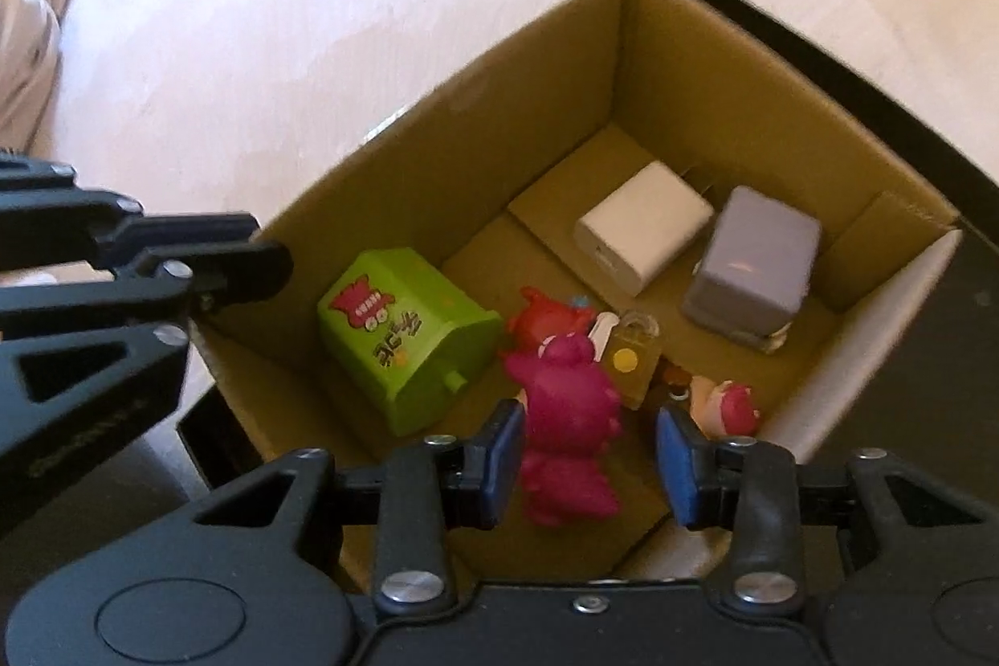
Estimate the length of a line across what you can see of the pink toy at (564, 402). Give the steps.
Real size ≈ 6.3 cm
Edges: (556, 336), (579, 518)
Size in pixels = √((579 − 556)² + (518 − 336)²) = 183 px
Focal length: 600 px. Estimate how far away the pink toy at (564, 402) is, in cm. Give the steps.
Depth = focal length × real size ÷ size in pixels = 600 × 6.3 ÷ 183 = 20.7 cm
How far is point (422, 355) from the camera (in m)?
0.189
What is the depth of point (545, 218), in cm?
27.1
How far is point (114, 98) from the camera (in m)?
0.333
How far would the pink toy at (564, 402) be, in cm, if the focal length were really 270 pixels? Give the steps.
Depth = focal length × real size ÷ size in pixels = 270 × 6.3 ÷ 183 = 9.3 cm
